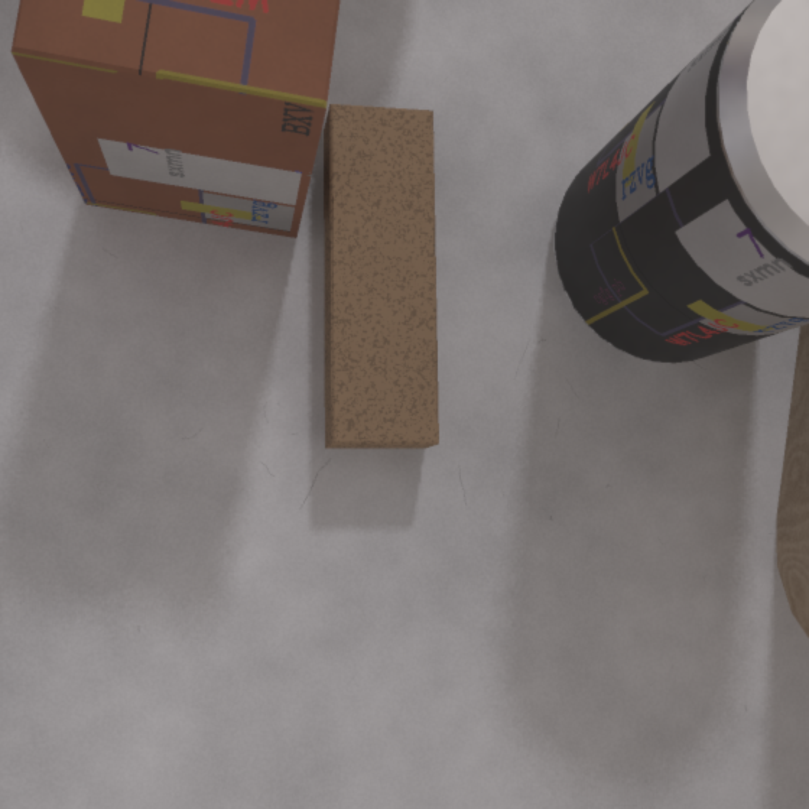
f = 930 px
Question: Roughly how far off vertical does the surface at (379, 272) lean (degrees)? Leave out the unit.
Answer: 90

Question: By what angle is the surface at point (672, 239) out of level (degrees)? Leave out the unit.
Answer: 90

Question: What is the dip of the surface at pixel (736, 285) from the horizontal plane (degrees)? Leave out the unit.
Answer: 90

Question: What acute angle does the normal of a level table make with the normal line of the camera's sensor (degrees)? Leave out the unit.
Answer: 12

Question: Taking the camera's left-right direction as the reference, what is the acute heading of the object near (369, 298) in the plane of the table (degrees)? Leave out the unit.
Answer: 89

